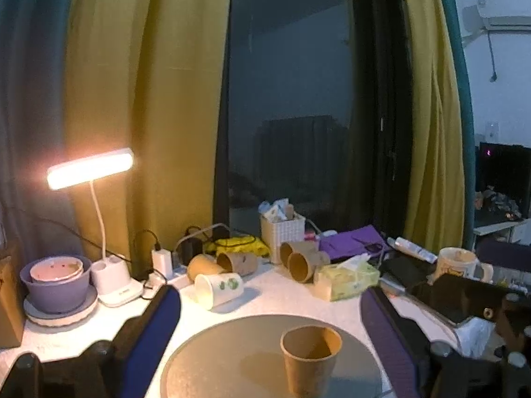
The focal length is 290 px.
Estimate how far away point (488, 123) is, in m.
1.590
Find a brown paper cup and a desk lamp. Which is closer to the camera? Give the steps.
Brown paper cup: pixel (302, 263), depth ~ 67.8 cm
Desk lamp: pixel (117, 288), depth ~ 56.3 cm
Compare the depths: 56.3 < 67.8
Closer: desk lamp
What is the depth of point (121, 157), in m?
0.435
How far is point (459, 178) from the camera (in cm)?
109.4
